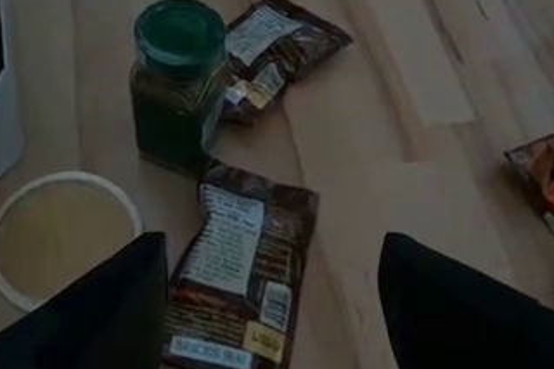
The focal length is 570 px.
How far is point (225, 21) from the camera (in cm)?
42.6
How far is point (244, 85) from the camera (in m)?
0.375
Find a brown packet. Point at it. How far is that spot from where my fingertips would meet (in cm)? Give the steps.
Where the fingertips would meet: at (282, 255), depth ~ 10.9 cm
Brown packet: at (236, 278), depth ~ 31.0 cm
Forward = object depth - fingertip depth = 31.0 - 10.9 = 20.1 cm
Right of the fingertips ~ -0.6 cm
Down from the fingertips ~ 4.7 cm
Straight-line distance = sqrt(forward**2 + right**2 + down**2) = sqrt(20.1**2 + (-0.6)**2 + 4.7**2) = 20.7 cm
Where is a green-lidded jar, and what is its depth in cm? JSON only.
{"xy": [179, 77], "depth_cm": 27.4}
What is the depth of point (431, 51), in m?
0.427
